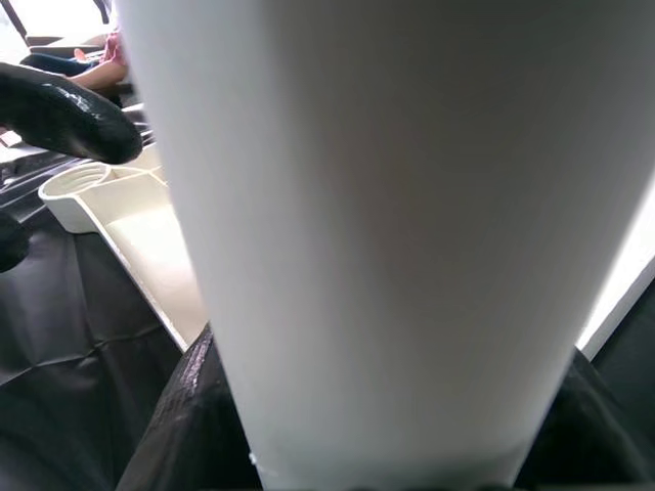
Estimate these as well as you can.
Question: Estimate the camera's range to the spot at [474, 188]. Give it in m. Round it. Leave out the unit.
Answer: 0.04

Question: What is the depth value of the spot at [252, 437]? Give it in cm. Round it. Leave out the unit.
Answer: 6

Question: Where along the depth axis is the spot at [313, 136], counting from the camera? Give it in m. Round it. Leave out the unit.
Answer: 0.04

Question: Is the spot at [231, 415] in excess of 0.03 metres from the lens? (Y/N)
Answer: Y

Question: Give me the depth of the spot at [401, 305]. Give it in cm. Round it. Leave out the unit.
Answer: 5

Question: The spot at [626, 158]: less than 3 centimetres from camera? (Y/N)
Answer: N

